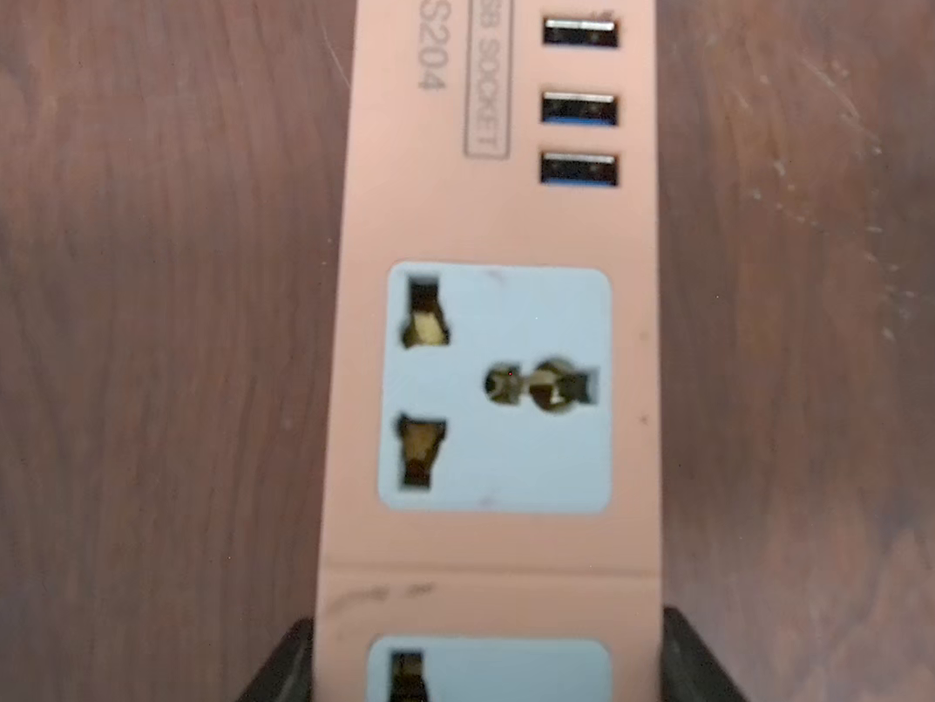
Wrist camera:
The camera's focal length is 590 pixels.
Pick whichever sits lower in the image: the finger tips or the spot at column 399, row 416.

The finger tips.

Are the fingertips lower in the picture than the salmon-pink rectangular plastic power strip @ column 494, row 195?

Yes.

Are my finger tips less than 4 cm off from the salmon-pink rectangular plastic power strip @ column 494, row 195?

No.

